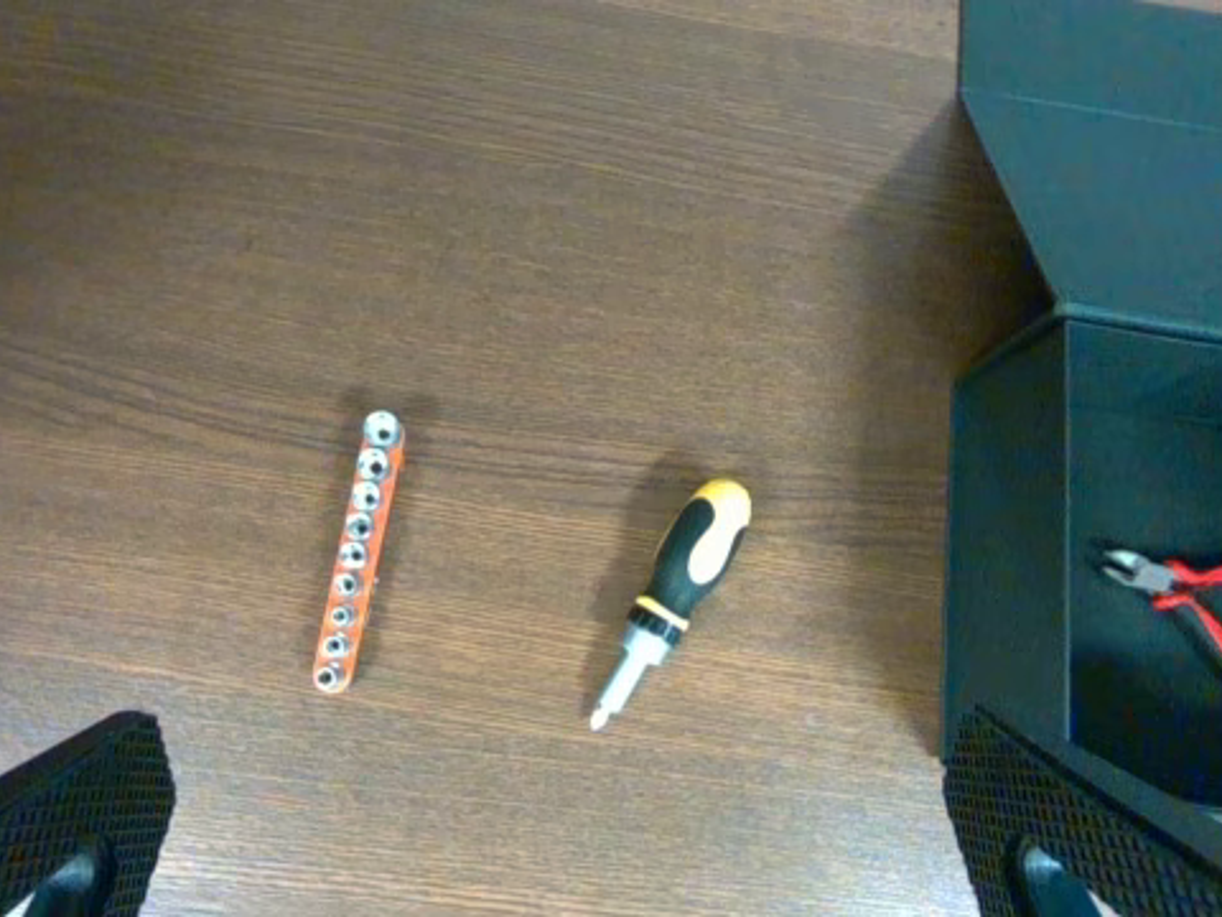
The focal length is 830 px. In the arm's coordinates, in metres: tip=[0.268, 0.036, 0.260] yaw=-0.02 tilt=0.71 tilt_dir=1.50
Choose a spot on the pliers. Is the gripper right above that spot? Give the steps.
Pliers: pixel (1169, 582)
Going straight down, the gripper lands at: (532, 698)
Offset right in the image ≈ 0.293 m
Offset up in the image ≈ 0.054 m
Image right, in the arm's axes = (cos(yaw), sin(yaw)) = (cos(-0.02), sin(-0.02)) = (1.000, -0.020)
Image up, in the arm's axes = (-sin(yaw), cos(yaw)) = (0.020, 1.000)
Move = offset right × image right + offset up × image up = 0.293 × (1.000, -0.020) + 0.054 × (0.020, 1.000) = (0.294, 0.048) m
New position = tip + move = (0.268, 0.036) + (0.294, 0.048) = (0.562, 0.084) m
Length of the move = √(0.294² + 0.048²) = 0.298 m
Lined up (within 0.02 m)? 0.298 ≥ 0.02, so no
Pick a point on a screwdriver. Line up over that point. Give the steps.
Screwdriver: pixel (706, 531)
Going straight down, the gripper lands at: (532, 698)
Offset right in the image ≈ 0.071 m
Offset up in the image ≈ 0.069 m
Image right, in the arm's axes = (cos(yaw), sin(yaw)) = (cos(-0.02), sin(-0.02)) = (1.000, -0.020)
Image up, in the arm's axes = (-sin(yaw), cos(yaw)) = (0.020, 1.000)
Move = offset right × image right + offset up × image up = 0.071 × (1.000, -0.020) + 0.069 × (0.020, 1.000) = (0.072, 0.068) m
New position = tip + move = (0.268, 0.036) + (0.072, 0.068) = (0.340, 0.104) m
Length of the move = √(0.072² + 0.068²) = 0.099 m
Lined up already (within 0.02 m)? 0.099 ≥ 0.02, so no
